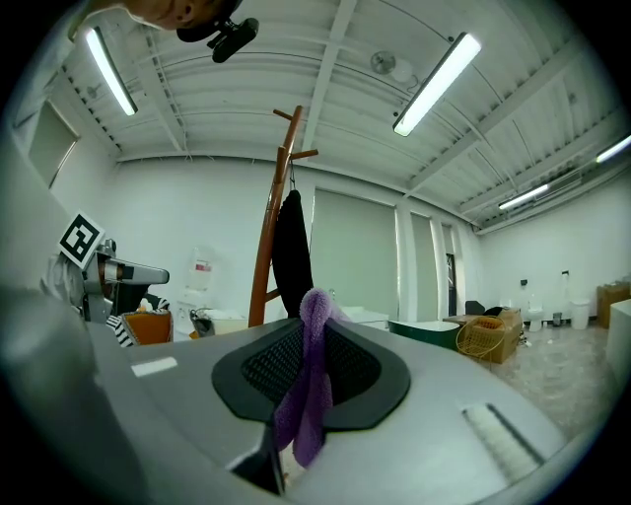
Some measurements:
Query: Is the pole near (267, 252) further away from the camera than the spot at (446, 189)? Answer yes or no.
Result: no
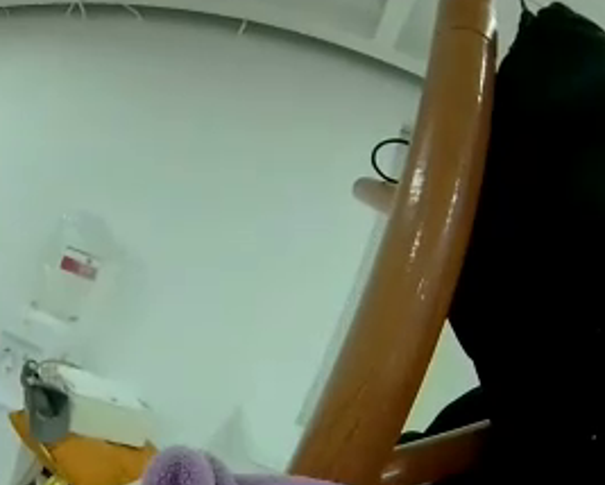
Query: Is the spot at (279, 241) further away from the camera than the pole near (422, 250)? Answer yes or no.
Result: yes
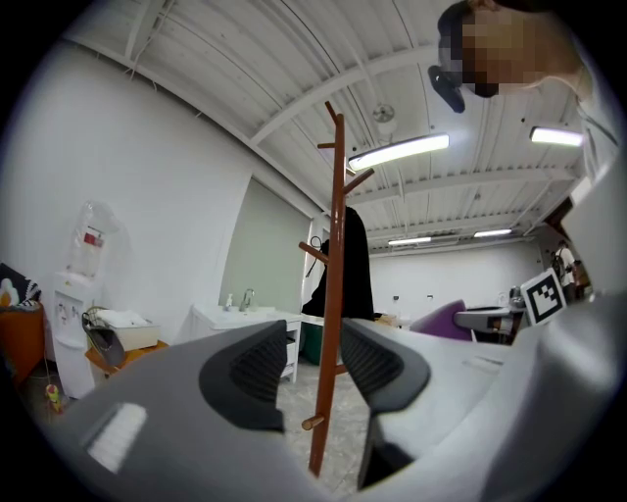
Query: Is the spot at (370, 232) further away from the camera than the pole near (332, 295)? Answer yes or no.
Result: yes
